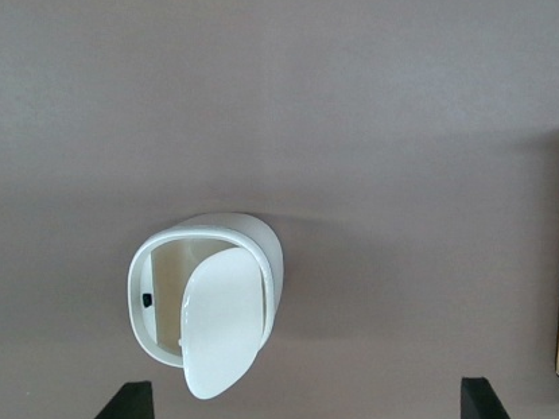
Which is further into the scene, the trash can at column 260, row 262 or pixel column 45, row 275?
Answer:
pixel column 45, row 275
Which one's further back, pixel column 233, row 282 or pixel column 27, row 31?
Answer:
pixel column 27, row 31
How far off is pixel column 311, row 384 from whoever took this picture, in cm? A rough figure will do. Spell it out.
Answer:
sixty-three centimetres
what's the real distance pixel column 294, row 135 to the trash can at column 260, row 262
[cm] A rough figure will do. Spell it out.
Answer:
eighteen centimetres
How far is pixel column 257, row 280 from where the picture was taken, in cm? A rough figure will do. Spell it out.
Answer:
forty-eight centimetres
